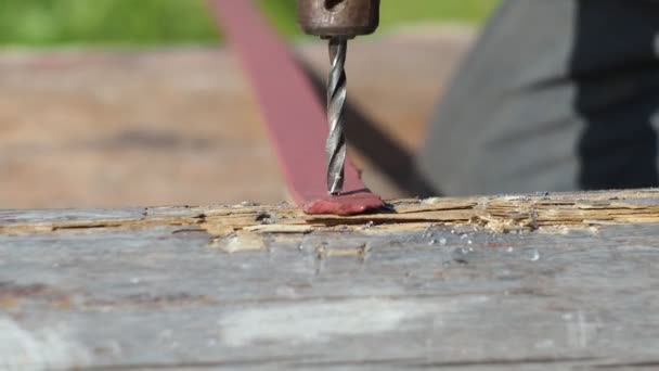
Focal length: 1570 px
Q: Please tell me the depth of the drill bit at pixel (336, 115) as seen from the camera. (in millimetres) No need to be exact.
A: Roughly 530 millimetres.
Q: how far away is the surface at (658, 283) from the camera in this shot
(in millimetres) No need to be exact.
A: Roughly 482 millimetres.
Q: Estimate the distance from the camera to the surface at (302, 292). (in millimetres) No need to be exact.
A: Roughly 473 millimetres.
